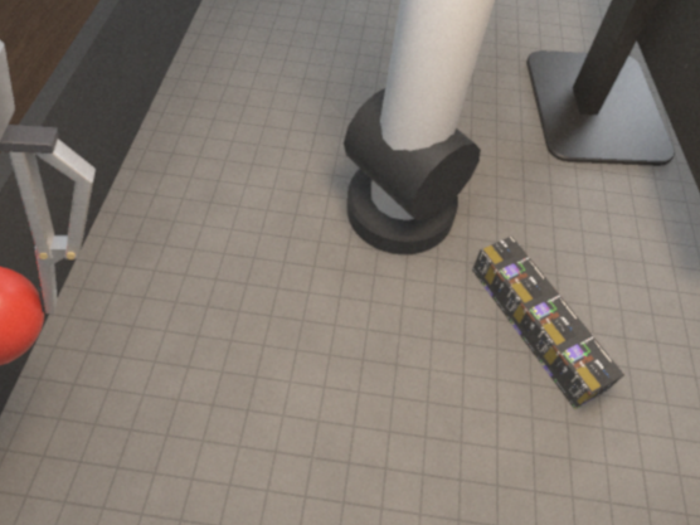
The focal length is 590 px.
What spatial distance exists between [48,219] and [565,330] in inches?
18.24

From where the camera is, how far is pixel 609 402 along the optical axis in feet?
1.93

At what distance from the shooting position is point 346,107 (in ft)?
2.62

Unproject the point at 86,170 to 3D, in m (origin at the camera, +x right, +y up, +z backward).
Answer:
(-0.150, 0.053, -0.335)

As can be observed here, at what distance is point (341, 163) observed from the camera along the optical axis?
0.74 meters

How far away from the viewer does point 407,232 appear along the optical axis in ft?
2.12

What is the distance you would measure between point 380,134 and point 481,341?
0.785 ft

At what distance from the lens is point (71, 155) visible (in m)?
0.33

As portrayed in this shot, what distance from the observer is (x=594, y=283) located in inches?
26.05

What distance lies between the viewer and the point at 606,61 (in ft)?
2.37

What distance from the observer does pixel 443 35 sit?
46.2 centimetres

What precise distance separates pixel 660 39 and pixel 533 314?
0.35 meters

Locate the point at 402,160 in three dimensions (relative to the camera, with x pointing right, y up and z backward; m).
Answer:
(0.051, 0.100, -0.570)

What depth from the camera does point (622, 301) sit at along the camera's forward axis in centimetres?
65.1

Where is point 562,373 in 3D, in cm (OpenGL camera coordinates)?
(20.8, -10.8, -57.5)
